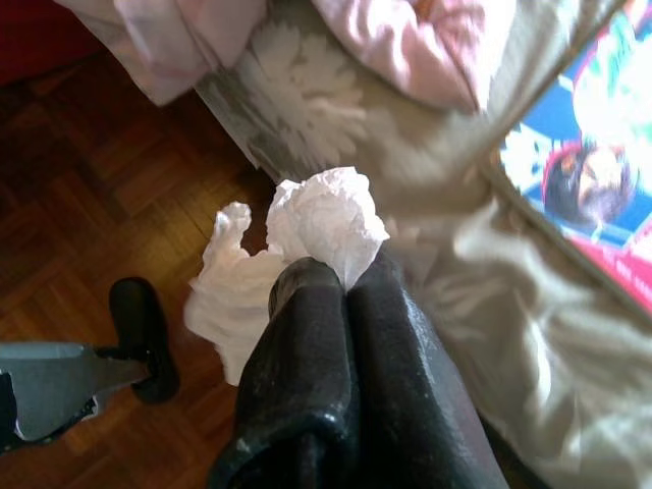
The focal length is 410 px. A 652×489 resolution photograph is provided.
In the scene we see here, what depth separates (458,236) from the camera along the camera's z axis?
268 mm

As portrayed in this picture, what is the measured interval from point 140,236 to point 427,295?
53.8cm

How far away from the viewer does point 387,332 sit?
0.203ft

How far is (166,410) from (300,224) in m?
0.70

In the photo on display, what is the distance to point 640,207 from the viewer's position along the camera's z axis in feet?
0.83

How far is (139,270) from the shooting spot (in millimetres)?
685

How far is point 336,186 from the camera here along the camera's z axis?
0.317 ft

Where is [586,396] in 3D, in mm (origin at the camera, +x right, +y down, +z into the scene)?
(181, 107, 284)

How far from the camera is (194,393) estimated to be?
684 mm

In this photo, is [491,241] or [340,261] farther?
[491,241]

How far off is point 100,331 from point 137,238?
0.17 meters

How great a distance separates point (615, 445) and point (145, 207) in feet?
2.21

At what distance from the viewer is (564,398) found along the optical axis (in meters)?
0.29

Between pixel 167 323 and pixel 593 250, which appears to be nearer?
pixel 593 250

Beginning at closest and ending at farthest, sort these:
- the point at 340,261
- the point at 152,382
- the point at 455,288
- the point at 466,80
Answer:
the point at 340,261, the point at 466,80, the point at 455,288, the point at 152,382

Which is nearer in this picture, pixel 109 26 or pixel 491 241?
pixel 491 241

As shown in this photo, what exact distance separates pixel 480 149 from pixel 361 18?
104 millimetres

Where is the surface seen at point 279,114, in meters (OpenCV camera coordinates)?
(-0.034, -0.094, 0.303)

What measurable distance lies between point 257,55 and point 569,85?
0.644ft

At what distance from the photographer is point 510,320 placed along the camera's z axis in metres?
0.28

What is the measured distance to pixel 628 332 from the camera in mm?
263

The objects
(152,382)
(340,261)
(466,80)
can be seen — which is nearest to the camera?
(340,261)

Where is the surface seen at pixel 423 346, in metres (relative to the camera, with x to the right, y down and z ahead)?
(0.014, 0.015, 0.060)
